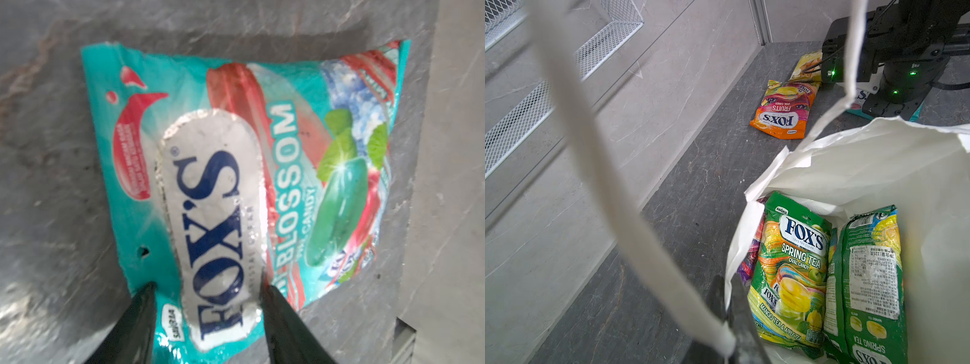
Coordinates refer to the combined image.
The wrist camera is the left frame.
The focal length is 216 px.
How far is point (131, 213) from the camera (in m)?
0.07
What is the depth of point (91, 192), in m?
0.08
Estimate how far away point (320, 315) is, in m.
0.17
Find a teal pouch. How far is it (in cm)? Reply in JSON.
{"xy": [249, 145], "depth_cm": 6.9}
